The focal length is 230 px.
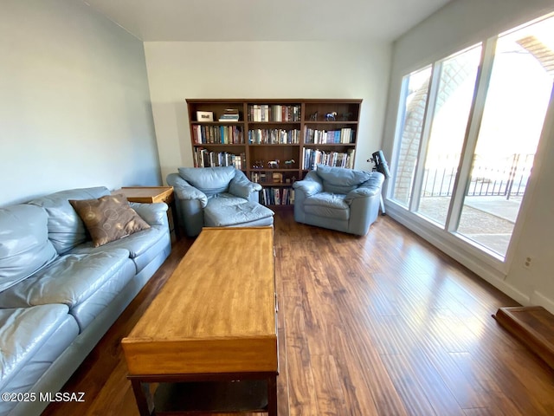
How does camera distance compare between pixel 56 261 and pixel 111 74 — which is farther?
pixel 111 74

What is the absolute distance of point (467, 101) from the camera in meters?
2.49

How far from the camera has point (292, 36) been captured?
3346 mm

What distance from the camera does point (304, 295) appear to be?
192 centimetres

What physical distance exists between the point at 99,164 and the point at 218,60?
2.30 m

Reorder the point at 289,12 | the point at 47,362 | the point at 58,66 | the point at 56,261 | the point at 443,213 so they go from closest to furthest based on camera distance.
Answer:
the point at 47,362 → the point at 56,261 → the point at 58,66 → the point at 289,12 → the point at 443,213

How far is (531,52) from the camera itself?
1907 millimetres

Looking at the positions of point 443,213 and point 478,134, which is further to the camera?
point 443,213

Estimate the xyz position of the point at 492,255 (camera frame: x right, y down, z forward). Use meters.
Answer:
(1.92, 0.42, 2.08)

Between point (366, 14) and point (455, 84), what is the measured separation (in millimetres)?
1318

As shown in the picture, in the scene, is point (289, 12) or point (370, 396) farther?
point (289, 12)

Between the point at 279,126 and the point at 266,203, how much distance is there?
1308mm

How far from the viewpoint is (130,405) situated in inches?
44.7

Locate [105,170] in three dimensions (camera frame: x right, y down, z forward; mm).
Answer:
(-1968, -431, 2670)

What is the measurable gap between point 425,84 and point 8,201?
14.8 feet

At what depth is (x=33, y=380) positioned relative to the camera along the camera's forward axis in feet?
3.36

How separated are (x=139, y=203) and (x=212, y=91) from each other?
2218 mm

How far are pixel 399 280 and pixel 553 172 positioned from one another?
1.32 meters

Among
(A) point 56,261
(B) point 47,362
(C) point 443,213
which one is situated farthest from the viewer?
(C) point 443,213

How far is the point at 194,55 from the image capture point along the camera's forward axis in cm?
354

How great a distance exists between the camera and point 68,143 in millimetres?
2217

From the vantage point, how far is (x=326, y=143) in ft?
12.4

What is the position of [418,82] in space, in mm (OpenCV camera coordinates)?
(1982, -1751, 3264)
